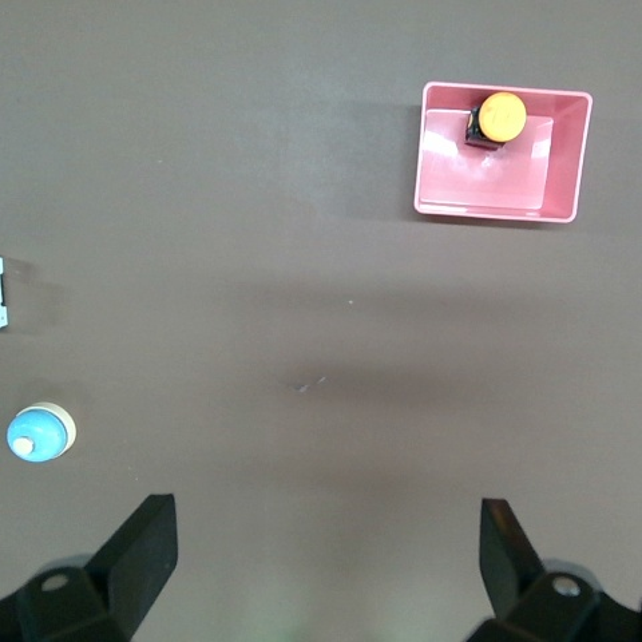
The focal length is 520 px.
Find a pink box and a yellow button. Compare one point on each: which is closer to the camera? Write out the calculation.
Pink box: pixel (528, 179), depth ≈ 52.0 cm
Yellow button: pixel (502, 113), depth ≈ 43.4 cm
Compare the depths: 43.4 < 52.0
Closer: yellow button
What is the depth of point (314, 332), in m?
0.560
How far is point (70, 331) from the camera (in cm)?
56.1
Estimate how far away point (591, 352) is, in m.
0.564
